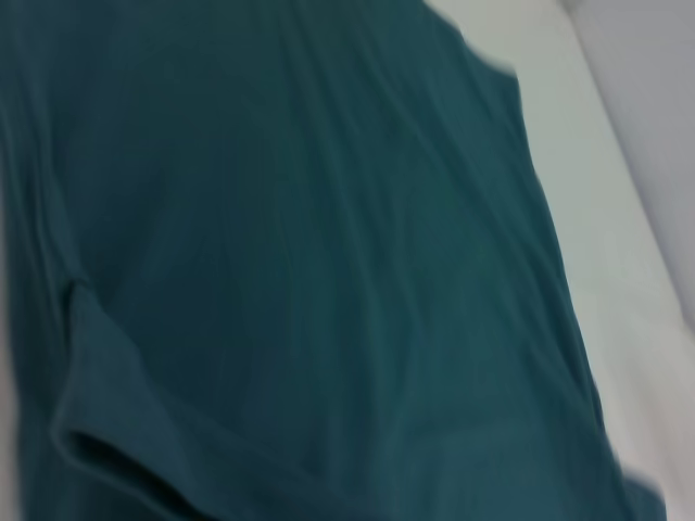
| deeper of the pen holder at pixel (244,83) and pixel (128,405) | Not in view. |
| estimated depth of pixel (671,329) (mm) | 771 |
